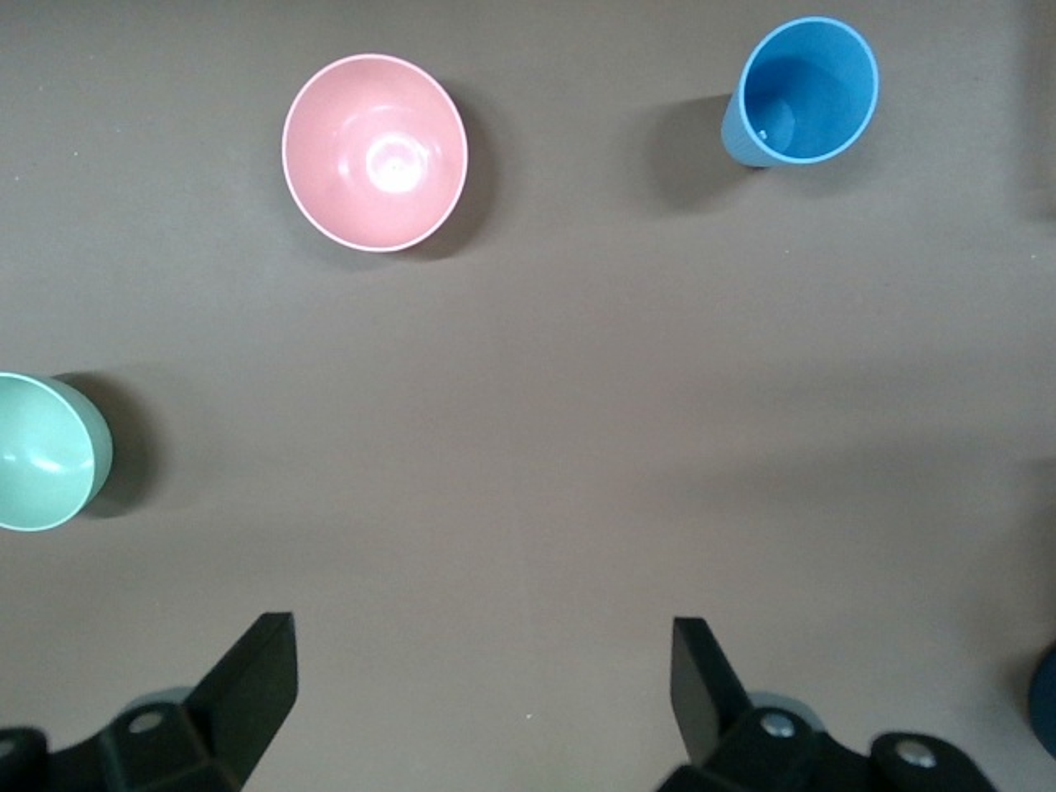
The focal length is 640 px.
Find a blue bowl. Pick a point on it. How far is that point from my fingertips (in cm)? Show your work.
Where the fingertips would meet: at (490, 631), depth ~ 16.4 cm
Blue bowl: at (56, 446), depth ~ 56.1 cm
Forward = object depth - fingertip depth = 56.1 - 16.4 = 39.7 cm
Right of the fingertips ~ -41.1 cm
Down from the fingertips ~ -1.7 cm
Straight-line distance = sqrt(forward**2 + right**2 + down**2) = sqrt(39.7**2 + (-41.1)**2 + (-1.7)**2) = 57.2 cm
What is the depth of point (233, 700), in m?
0.117
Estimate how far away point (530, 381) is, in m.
0.534
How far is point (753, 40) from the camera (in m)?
0.473
